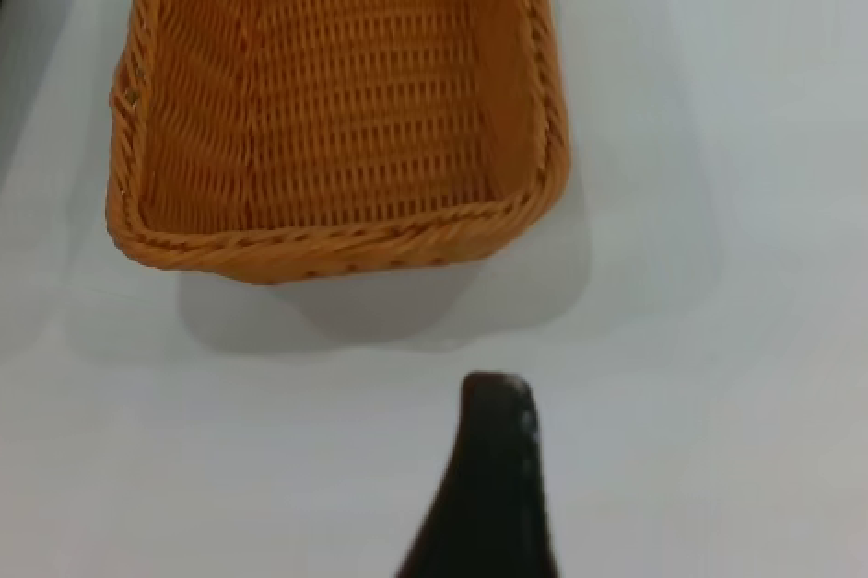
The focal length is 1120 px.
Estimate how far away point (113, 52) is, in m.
0.64
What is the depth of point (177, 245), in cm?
45.2
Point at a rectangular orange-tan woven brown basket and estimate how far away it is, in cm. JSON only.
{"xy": [336, 17], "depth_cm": 61.8}
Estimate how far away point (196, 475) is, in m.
0.49
